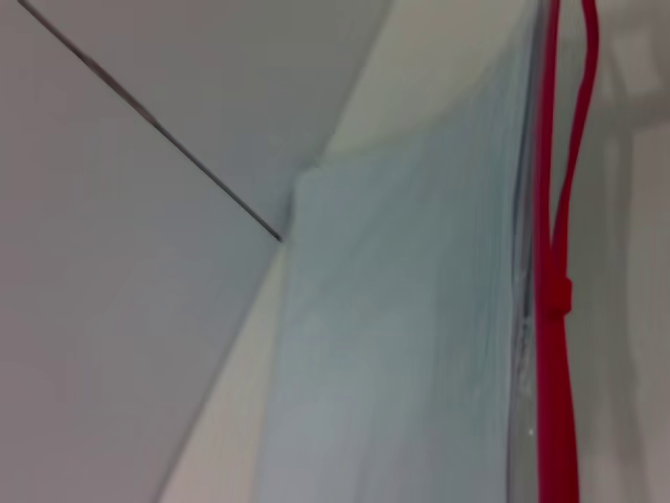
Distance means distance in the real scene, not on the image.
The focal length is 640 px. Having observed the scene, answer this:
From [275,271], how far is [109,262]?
11.3 centimetres

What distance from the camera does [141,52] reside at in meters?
0.34

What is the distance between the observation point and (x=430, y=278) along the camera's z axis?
331mm

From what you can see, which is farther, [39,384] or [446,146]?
[446,146]

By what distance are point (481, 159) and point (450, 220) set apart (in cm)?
4.1

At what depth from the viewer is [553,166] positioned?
0.33 meters

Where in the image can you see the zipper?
(556, 418)

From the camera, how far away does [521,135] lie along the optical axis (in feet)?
1.13

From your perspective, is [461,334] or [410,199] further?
[410,199]

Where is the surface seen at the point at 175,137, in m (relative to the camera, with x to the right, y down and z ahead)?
(-0.085, -0.065, 0.356)

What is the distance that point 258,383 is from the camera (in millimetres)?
365

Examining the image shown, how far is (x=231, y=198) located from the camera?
0.39m

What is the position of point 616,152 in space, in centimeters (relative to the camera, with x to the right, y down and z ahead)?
(13.7, -4.9, 30.7)

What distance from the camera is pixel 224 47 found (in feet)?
1.24

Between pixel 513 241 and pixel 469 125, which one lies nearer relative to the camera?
pixel 513 241

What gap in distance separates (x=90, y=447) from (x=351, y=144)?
24.7 centimetres

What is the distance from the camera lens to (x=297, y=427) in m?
0.33

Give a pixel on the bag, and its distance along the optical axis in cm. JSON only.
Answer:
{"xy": [397, 346], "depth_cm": 31.9}

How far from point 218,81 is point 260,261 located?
0.11 metres
